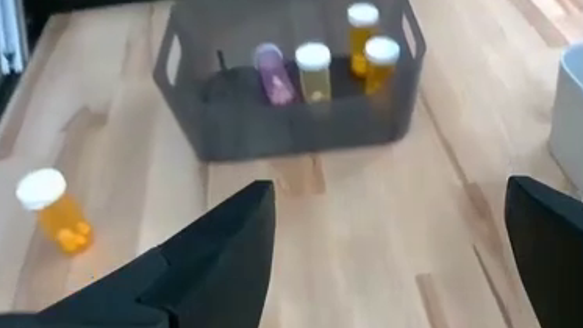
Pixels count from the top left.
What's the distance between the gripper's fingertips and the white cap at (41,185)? About 28.5 centimetres from the white cap at (41,185).
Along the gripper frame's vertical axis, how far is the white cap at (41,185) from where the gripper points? It's 9.1 centimetres down.
